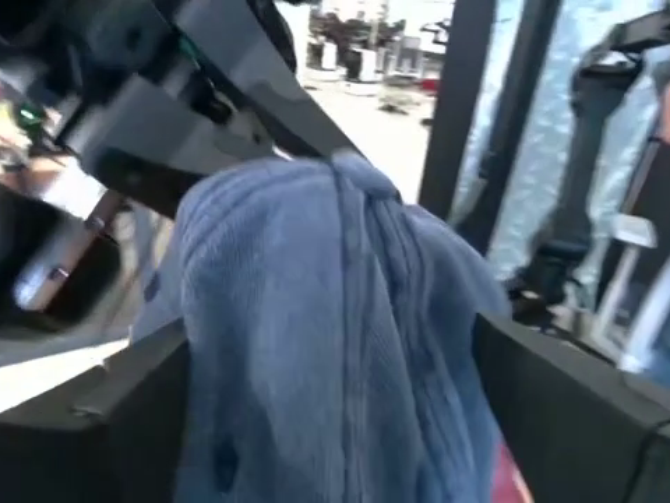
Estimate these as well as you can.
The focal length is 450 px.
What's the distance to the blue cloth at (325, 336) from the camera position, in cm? approximately 9.1cm
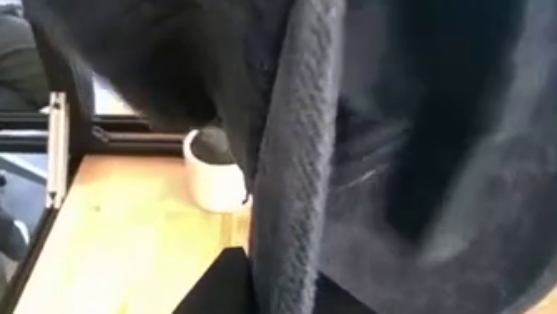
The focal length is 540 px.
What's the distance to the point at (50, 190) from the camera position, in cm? approximately 71.1cm
